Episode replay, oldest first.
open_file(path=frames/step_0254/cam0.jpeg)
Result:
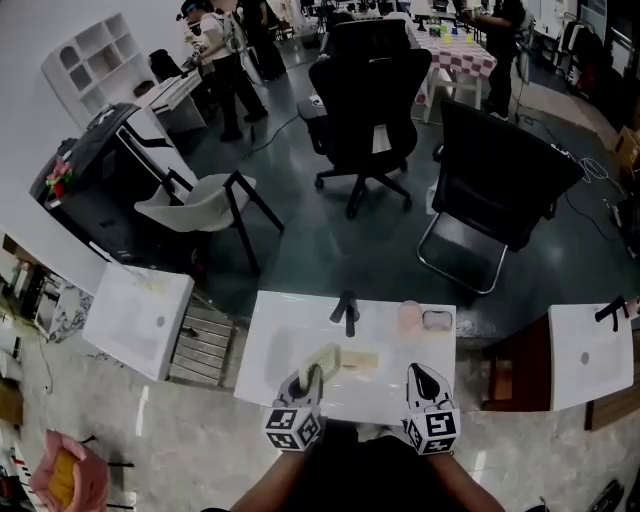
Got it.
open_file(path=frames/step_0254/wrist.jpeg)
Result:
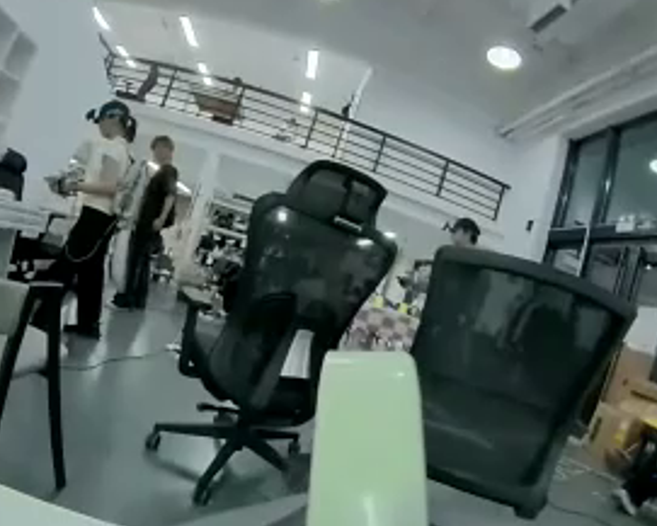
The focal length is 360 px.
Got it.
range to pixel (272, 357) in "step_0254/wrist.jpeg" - 4 feet
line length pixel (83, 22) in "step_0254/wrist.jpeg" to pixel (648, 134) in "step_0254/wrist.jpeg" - 23 feet
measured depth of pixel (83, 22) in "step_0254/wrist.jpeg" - 9 feet
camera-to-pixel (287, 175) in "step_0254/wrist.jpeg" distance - 20 feet
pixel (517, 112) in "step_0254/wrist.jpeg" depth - 21 feet
